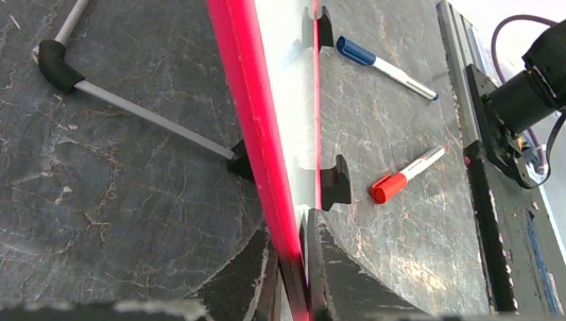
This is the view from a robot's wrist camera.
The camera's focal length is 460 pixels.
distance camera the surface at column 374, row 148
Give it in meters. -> 0.353 m
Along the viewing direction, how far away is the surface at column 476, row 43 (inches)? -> 29.5 in
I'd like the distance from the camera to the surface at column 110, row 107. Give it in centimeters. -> 22.1 cm
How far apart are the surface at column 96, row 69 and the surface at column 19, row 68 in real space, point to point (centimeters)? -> 3.4 cm
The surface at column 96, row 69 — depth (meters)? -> 0.228 m
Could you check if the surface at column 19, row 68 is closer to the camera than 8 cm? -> no
